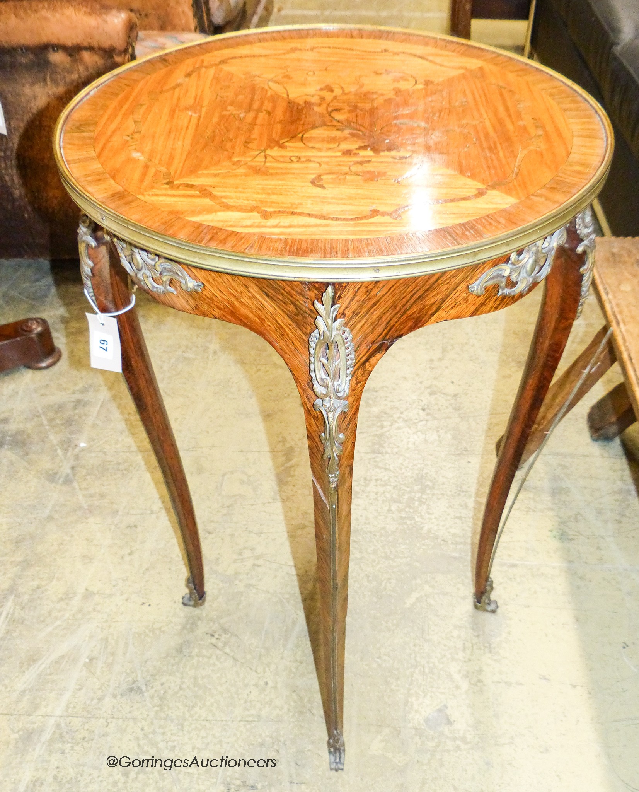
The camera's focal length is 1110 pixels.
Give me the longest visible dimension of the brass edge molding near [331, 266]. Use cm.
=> 46.8
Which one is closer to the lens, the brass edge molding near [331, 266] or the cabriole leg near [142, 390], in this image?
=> brass edge molding
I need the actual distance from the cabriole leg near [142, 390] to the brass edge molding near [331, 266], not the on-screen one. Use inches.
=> 15.9
